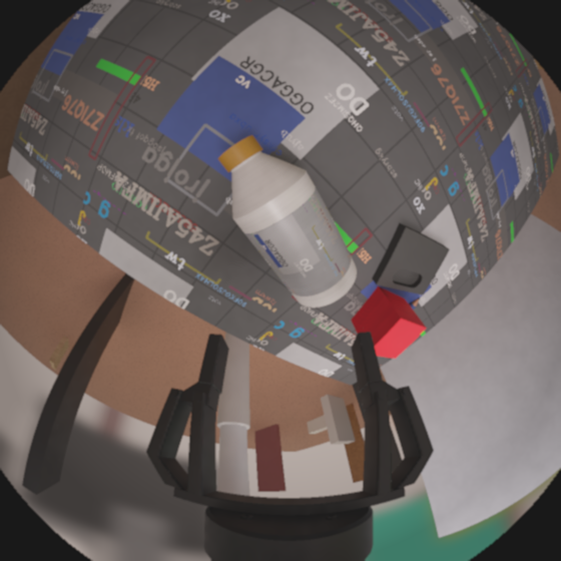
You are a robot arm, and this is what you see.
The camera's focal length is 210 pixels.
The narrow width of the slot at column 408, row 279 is 2.2 cm.
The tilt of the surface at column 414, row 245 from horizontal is 0°.
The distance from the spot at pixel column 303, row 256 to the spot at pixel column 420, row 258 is 17.0 cm.
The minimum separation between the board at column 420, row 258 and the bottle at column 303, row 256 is 5.7 cm.
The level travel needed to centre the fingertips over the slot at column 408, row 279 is 16.5 cm.
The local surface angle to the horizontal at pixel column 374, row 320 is 90°.
